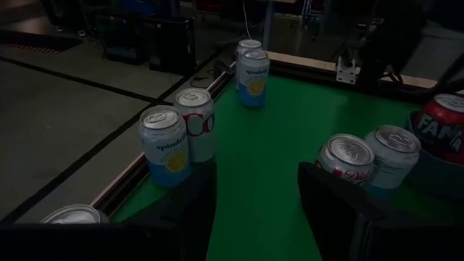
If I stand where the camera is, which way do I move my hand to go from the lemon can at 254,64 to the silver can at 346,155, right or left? Right.
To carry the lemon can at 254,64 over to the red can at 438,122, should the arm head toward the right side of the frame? Yes.
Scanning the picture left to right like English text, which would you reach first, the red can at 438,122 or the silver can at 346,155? The silver can.
